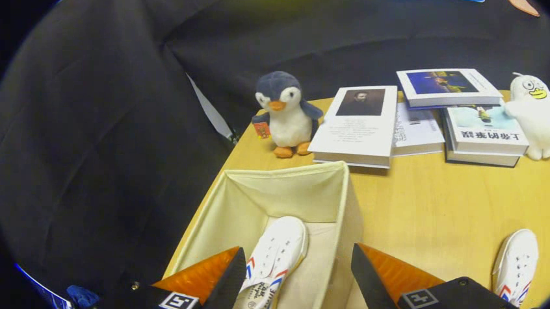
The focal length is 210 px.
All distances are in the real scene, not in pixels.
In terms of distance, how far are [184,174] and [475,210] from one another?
1.039 m

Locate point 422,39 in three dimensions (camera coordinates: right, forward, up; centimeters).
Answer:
(44.7, 45.6, 43.3)

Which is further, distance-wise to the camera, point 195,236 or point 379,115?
point 379,115

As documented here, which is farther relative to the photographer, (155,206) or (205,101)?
(205,101)

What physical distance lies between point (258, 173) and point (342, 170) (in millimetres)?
121

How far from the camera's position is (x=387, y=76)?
24.73 inches

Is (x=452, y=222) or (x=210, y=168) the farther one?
(x=210, y=168)

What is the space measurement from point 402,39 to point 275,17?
1.413 feet

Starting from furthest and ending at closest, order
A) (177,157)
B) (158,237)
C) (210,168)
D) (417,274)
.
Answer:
(210,168), (177,157), (158,237), (417,274)

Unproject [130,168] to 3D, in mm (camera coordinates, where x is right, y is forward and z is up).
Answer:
(-583, 717, -52)

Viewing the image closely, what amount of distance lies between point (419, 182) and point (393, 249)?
0.158 metres

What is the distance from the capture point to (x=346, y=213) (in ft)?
0.645

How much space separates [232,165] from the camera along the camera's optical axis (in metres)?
0.682

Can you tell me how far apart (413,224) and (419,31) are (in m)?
0.642

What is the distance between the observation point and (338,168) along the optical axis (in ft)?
0.779

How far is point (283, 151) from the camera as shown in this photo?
0.560 metres

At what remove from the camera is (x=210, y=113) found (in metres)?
1.101

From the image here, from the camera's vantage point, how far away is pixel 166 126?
2.804 feet

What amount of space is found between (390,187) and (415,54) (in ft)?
1.755

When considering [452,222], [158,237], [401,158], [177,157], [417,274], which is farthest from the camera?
[177,157]

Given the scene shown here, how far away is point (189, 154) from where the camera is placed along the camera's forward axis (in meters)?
0.959

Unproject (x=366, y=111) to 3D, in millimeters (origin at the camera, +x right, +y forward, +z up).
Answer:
(210, 457, 119)

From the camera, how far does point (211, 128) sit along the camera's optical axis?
1.057 m
